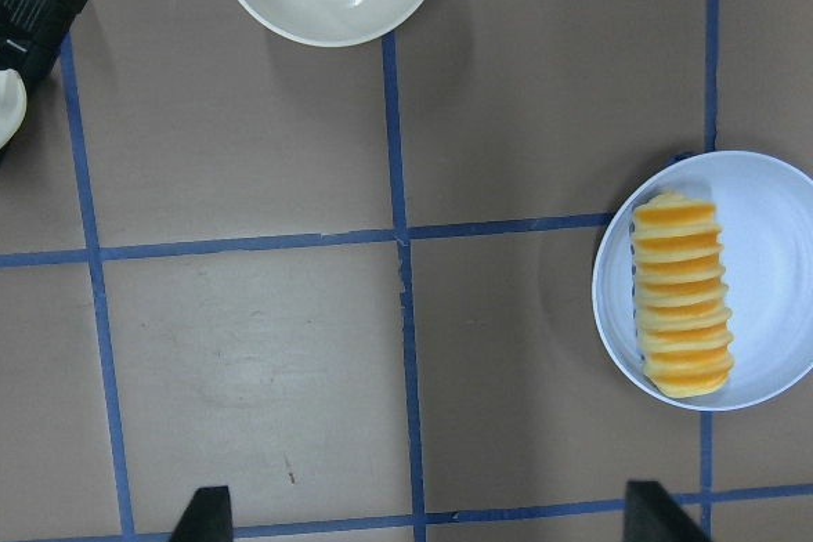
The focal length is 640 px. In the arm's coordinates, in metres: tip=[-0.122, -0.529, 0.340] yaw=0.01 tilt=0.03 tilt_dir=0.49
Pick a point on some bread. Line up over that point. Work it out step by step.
Bread: pixel (680, 293)
Where the gripper would land: (382, 296)
Error right in the picture ≈ 0.215 m
Error up in the picture ≈ 0.004 m
Picture right, in the arm's axes = (cos(yaw), sin(yaw)) = (cos(0.01), sin(0.01)) = (1.000, 0.010)
Picture up, in the arm's axes = (-sin(yaw), cos(yaw)) = (-0.010, 1.000)
Move = error right * picture right + error up * picture up = 0.215 * (1.000, 0.010) + 0.004 * (-0.010, 1.000) = (0.215, 0.006) m
New position = tip + move = (-0.122, -0.529) + (0.215, 0.006) = (0.093, -0.523) m
Distance to move = sqrt(0.215^2 + 0.006^2) = 0.215 m
Already lined up (within 0.02 m)? 0.215 >= 0.02, so no
